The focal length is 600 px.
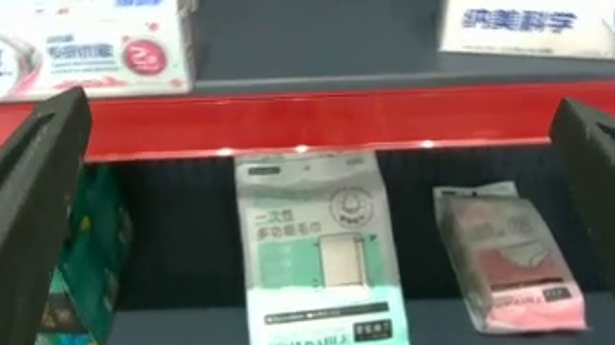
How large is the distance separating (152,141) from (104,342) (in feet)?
1.23

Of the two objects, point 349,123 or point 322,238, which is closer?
point 349,123

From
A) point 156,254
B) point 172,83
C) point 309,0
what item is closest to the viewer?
point 172,83

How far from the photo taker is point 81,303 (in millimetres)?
609

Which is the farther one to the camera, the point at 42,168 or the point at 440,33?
the point at 440,33

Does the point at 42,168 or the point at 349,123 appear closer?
the point at 42,168

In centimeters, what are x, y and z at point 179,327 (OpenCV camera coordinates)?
(-14.9, 17.9, 69.5)

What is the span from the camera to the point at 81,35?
1.145ft

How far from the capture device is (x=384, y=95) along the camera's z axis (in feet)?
1.26

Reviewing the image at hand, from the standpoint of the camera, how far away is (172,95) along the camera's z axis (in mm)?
380

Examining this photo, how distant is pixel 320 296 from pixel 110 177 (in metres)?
0.28

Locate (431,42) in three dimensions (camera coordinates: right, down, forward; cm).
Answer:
(8.5, -9.1, 41.9)

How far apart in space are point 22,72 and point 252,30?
0.16 meters

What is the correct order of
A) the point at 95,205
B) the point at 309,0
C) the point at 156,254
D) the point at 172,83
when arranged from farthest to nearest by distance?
the point at 156,254
the point at 95,205
the point at 309,0
the point at 172,83

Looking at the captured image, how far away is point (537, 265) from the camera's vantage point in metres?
0.73

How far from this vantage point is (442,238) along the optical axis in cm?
79.6

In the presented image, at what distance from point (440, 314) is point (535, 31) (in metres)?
0.42

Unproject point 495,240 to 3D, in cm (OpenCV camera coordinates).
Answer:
(22.9, 8.2, 75.7)

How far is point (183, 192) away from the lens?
832mm

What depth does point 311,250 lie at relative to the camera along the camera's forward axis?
0.68 meters

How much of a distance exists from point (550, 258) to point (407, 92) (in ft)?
1.46

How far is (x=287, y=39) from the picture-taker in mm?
421

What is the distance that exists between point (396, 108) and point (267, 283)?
13.21 inches
